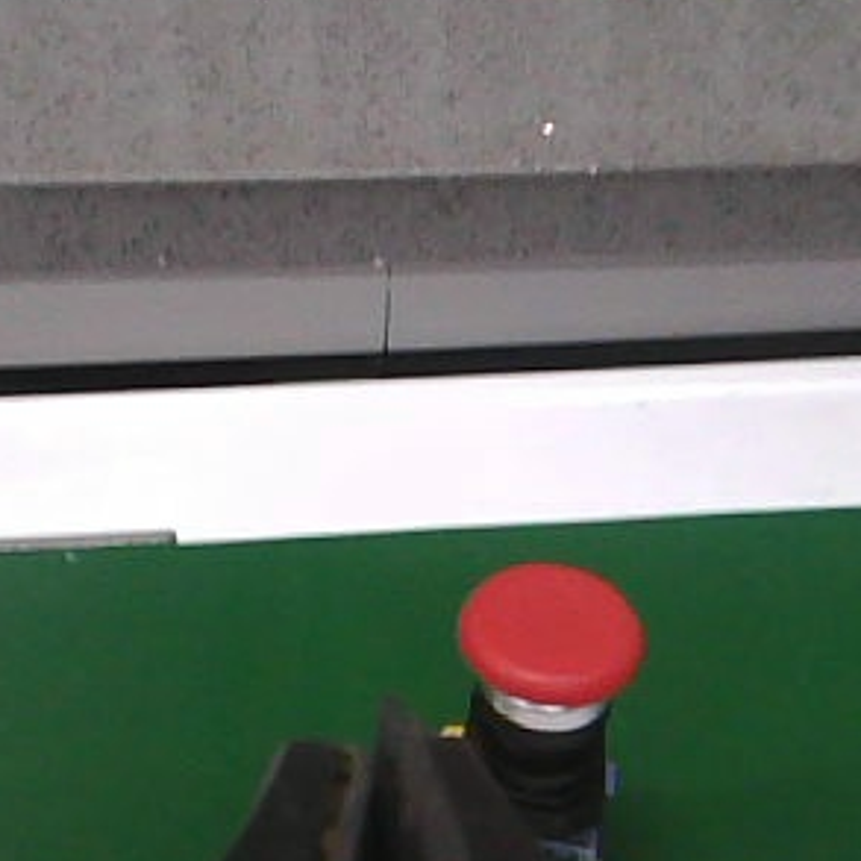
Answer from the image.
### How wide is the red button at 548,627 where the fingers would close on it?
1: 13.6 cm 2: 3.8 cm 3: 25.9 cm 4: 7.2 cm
2: 3.8 cm

